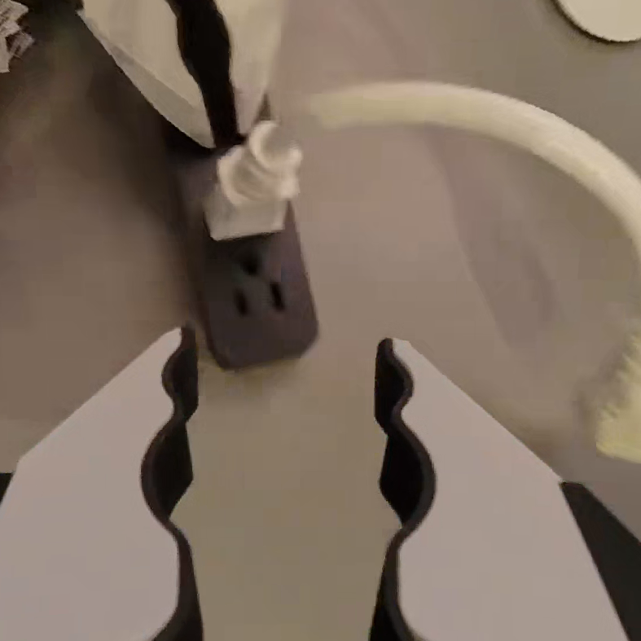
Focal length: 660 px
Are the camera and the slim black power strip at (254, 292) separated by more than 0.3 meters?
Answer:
Nope
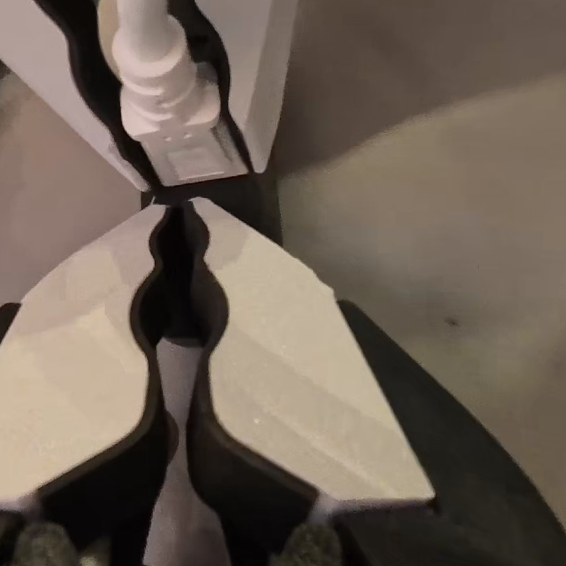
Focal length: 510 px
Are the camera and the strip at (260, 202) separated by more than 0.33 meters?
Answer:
Nope
